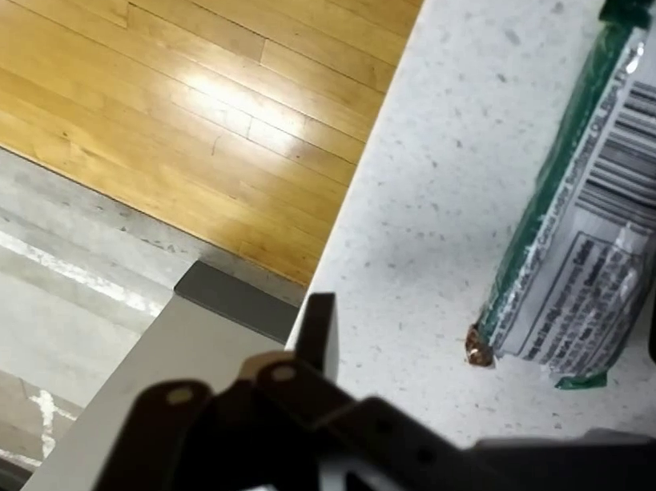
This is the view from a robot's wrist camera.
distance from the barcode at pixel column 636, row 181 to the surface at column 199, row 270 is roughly 1465 mm
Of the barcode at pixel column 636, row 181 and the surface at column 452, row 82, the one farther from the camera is the surface at column 452, row 82.
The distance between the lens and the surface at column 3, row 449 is 2741 mm.
